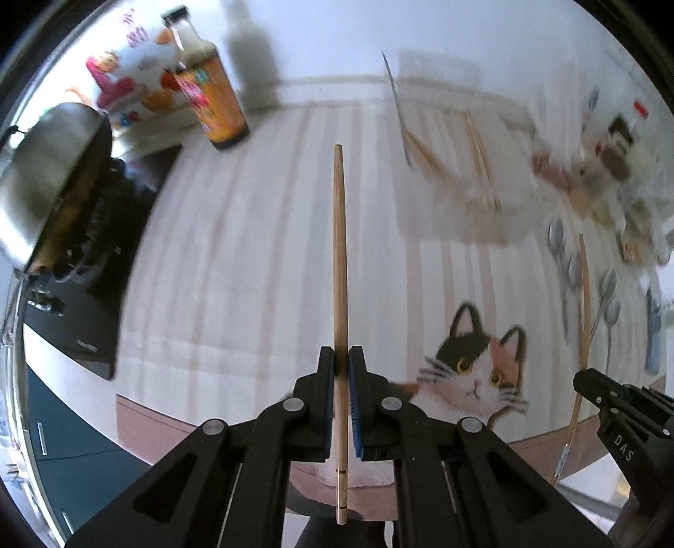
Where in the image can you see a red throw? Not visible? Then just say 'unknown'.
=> unknown
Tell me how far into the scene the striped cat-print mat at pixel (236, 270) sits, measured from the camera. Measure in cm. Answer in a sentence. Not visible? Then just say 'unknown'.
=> The picture puts the striped cat-print mat at pixel (236, 270) at a depth of 26.3 centimetres.
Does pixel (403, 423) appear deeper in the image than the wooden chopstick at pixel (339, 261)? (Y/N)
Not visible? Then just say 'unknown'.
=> N
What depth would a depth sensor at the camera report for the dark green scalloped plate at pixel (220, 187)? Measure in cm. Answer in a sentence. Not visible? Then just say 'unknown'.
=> unknown
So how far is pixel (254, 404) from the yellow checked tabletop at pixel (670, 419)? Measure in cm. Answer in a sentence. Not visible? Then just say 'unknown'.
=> unknown
